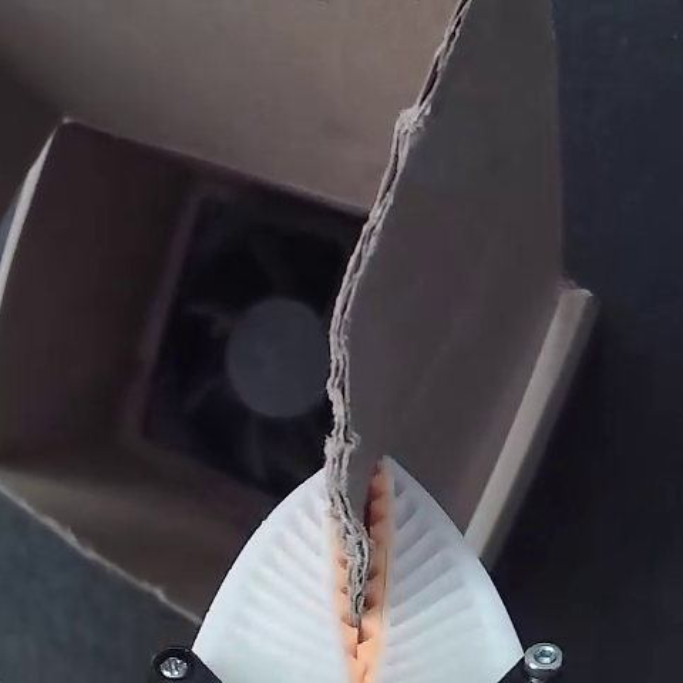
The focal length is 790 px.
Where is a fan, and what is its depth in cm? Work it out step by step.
Location: (271, 357)
Endpoints: (227, 470), (279, 211)
Apparent span = √((279 - 227)² + (470 - 211)²) = 264 px
Real span ≈ 10.0 cm
Depth = focal length × real span / apparent span = 790 × 10.0 / 264 = 29.9 cm
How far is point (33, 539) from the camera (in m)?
0.34
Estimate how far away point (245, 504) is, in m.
0.29
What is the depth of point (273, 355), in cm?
28.7
